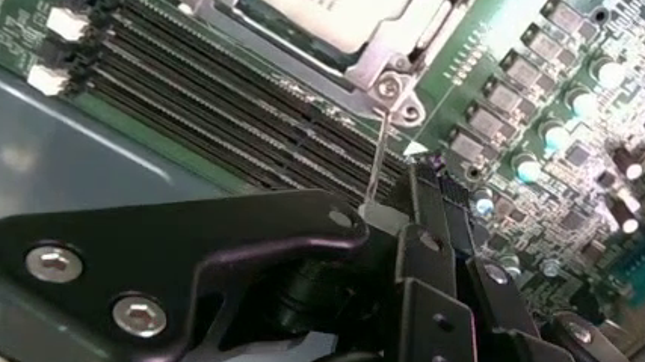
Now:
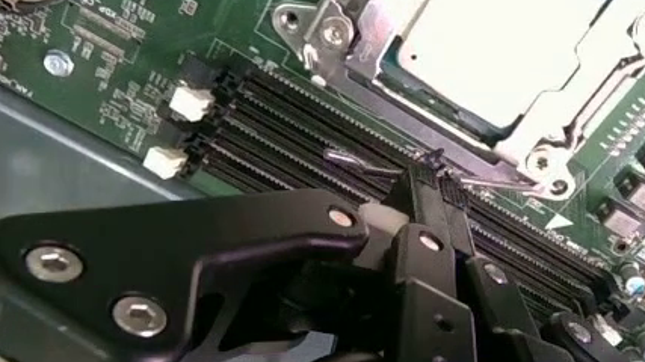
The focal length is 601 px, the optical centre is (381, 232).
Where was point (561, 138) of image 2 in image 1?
[406, 66]
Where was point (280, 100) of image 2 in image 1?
[154, 27]
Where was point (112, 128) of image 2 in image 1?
[7, 54]
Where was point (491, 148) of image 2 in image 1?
[344, 74]
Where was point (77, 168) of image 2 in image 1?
out of view
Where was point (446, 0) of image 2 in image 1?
out of view
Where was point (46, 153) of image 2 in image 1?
out of view
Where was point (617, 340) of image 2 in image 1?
hidden
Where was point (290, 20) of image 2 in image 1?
out of view
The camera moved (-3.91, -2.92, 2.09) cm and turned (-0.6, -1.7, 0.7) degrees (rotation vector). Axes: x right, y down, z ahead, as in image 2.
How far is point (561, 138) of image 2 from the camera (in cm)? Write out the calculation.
Match in image 1: (406, 66)
Lens distortion: small
With the camera's turn undone = (406, 66) rotated by (0.6, 1.7, -0.7) degrees = (422, 59)
Disparity in x = 422 - 561 = -139 px
Pixels from centre = 422 - 381 = 41 px
Depth = (focal length × move right - pixels from centre × move ahead) / disparity = (601 × (-3.91) - 41 × 2.09) / (-139) = (-2349.91 - 85.69) / (-139) = -2435.6 / (-139) = 17.5 cm
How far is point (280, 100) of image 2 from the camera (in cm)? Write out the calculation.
Match in image 1: (154, 27)
Lens distortion: small
With the camera's turn undone = (154, 27) rotated by (0.6, 1.7, -0.7) degrees = (171, 25)
Disparity in x = 171 - 280 = -109 px
Pixels from centre = 171 - 381 = -210 px
Depth = (focal length × move right - pixels from centre × move ahead) / disparity = (601 × (-3.91) - (-210) × 2.09) / (-109) = (-2349.91 - (-438.9)) / (-109) = -1911.01 / (-109) = 17.5 cm
